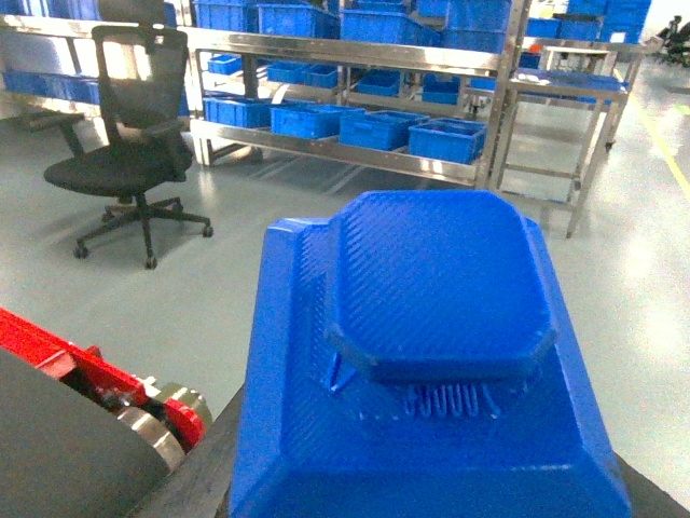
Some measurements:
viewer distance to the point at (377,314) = 6 cm.
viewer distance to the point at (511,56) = 209 cm.
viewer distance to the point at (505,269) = 7 cm.
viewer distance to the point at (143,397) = 42 cm.
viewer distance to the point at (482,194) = 8 cm.
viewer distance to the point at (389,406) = 6 cm.
